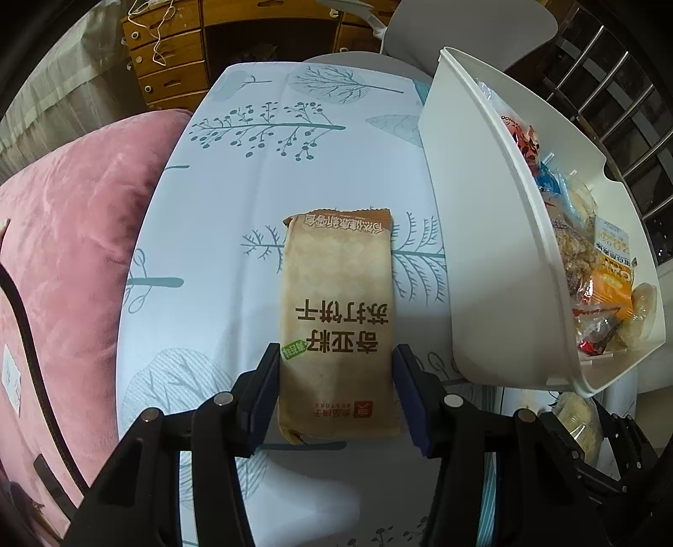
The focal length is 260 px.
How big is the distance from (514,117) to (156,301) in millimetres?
299

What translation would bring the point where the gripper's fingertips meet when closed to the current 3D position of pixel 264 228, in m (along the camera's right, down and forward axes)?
(-0.042, -0.069, 0.017)

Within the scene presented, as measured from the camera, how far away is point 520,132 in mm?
144

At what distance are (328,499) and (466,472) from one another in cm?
9.8

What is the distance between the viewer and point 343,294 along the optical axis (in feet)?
0.410

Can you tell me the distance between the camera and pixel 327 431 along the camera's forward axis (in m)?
0.105

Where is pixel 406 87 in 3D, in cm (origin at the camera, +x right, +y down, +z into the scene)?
(8.5, -23.5, 23.3)

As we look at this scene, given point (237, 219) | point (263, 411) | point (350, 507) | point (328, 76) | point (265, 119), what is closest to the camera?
point (263, 411)

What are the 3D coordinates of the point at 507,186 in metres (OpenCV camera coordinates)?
(0.074, -0.043, 0.088)

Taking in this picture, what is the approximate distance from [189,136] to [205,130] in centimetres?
1.5

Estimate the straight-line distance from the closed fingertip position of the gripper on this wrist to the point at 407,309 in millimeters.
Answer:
49

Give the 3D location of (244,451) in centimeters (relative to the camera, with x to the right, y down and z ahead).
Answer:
(-2.6, 4.8, 6.0)

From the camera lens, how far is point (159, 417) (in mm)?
61

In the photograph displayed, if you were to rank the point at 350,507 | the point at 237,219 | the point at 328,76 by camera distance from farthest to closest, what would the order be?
the point at 328,76, the point at 237,219, the point at 350,507

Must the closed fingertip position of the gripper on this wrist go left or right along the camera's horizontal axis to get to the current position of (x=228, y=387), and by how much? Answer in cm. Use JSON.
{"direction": "left", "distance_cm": 5.4}

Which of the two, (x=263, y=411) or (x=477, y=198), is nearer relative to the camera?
(x=263, y=411)

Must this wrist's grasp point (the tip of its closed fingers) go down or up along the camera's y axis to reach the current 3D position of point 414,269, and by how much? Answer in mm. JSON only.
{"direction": "up", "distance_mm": 44}

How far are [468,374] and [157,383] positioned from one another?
173 millimetres

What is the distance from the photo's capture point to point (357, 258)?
5.24 inches

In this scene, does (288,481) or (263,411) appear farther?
(288,481)

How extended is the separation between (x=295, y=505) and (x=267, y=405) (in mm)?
77

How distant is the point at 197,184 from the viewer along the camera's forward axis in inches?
5.94

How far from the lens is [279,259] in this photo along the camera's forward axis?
0.143 meters

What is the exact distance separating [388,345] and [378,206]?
9.2cm

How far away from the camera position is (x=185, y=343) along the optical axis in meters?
0.120

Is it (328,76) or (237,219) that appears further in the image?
(328,76)

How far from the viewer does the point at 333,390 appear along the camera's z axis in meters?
0.110
